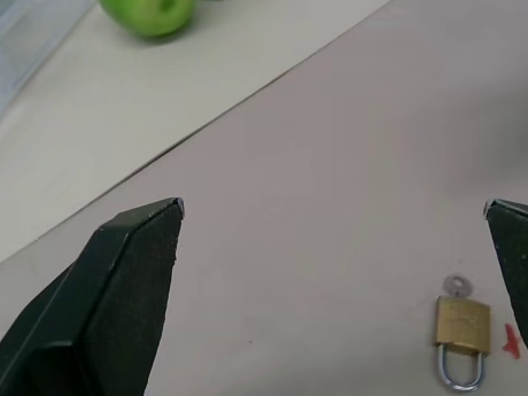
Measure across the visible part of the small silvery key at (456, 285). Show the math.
True size ≈ 1.3 cm
Edge pixels: (442, 285), (472, 285)
Apparent size = 472 - 442 = 30 px
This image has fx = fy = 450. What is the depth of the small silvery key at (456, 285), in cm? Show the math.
Depth = focal length × true size / apparent size = 450 × 1.3 / 30 = 19.5 cm
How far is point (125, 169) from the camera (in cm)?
26.6
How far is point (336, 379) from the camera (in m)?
0.180
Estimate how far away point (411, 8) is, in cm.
34.1
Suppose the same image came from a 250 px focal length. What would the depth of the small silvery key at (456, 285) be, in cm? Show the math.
Depth = focal length × true size / apparent size = 250 × 1.3 / 30 = 10.8 cm
